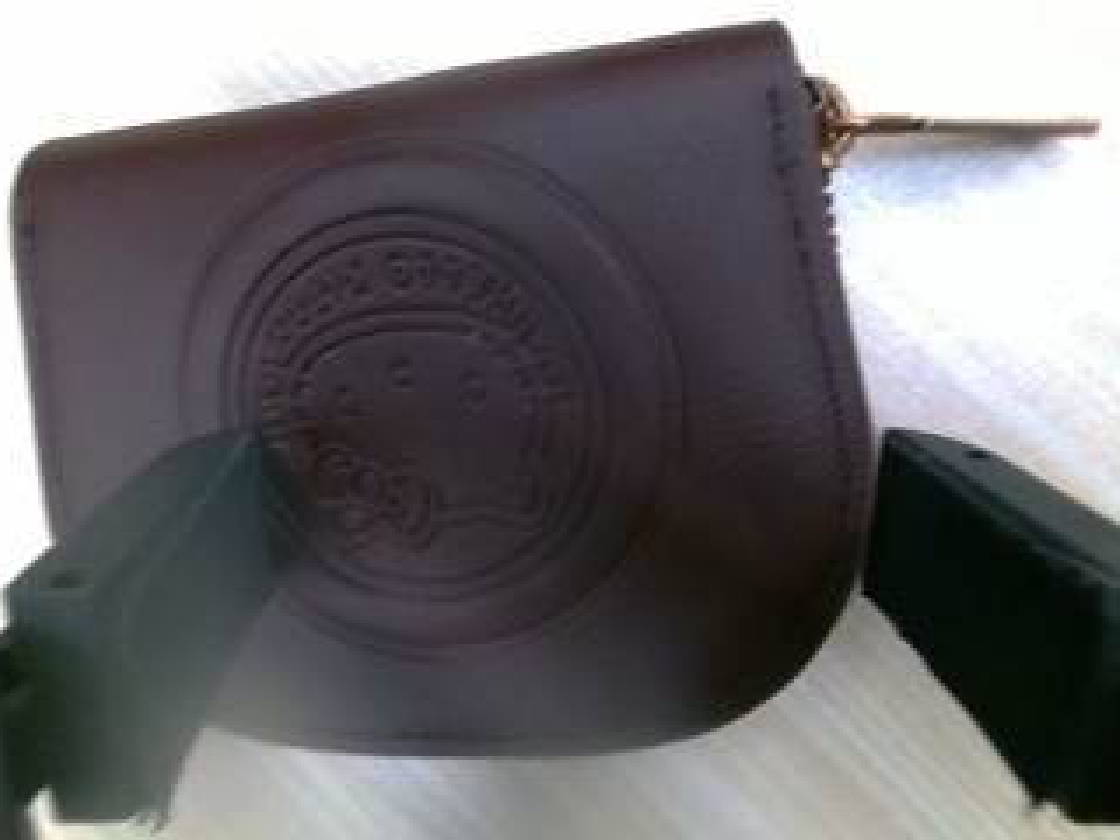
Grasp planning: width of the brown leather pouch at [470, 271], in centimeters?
approximately 10.5 centimeters
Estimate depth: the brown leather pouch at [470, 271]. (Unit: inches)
approximately 3.5 inches
